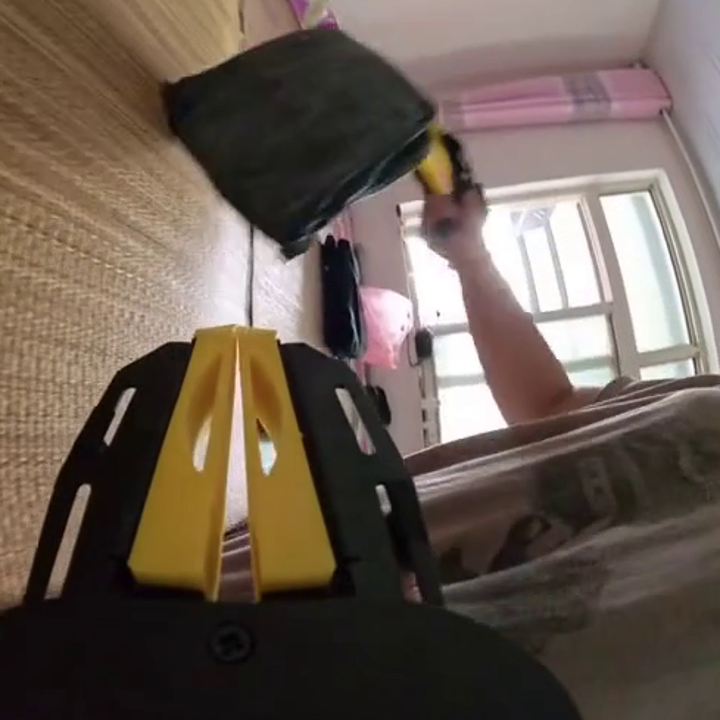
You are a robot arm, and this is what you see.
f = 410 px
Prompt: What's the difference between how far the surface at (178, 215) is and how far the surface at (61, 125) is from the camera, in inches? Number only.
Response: 6.8

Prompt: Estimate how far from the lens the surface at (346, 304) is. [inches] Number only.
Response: 45.4

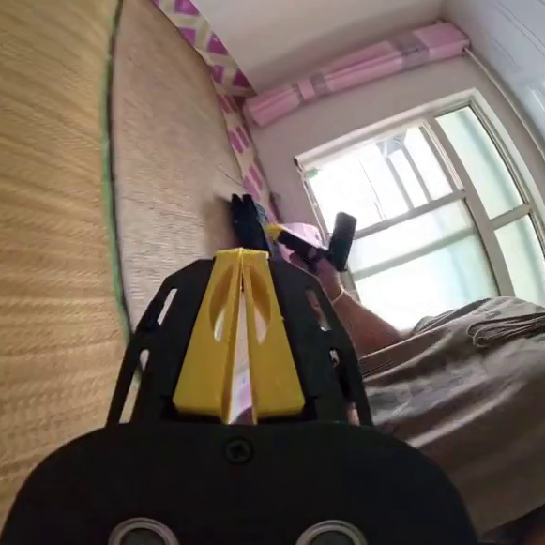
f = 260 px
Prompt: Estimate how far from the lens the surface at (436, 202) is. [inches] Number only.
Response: 62.6

